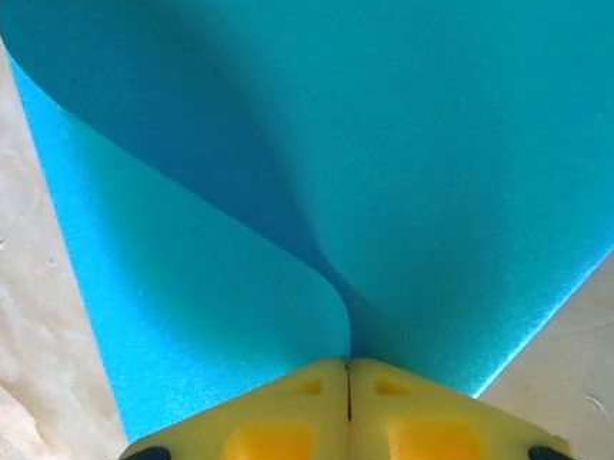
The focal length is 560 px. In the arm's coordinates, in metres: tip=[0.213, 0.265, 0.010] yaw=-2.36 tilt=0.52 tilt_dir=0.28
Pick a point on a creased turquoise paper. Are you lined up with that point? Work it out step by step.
Creased turquoise paper: pixel (360, 85)
Spot straight below the gripper: (350, 383)
Gap right in the picture ≈ 0.003 m
Gap up in the picture ≈ 0.050 m
Picture right, in the arm's axes = (cos(yaw), sin(yaw)) = (cos(-2.36), sin(-2.36)) = (-0.710, -0.704)
Picture up, in the arm's axes = (-sin(yaw), cos(yaw)) = (0.704, -0.710)
Move = gap right * picture right + gap up * picture up = 0.003 * (-0.710, -0.704) + 0.050 * (0.704, -0.710) = (0.033, -0.038) m
Target = tip + move = (0.213, 0.265) + (0.033, -0.038) = (0.246, 0.227) m
Length of the move = sqrt(0.033^2 + (-0.038)^2) = 0.050 m
Lined up (within 0.02 m)? 0.050 >= 0.02, so no
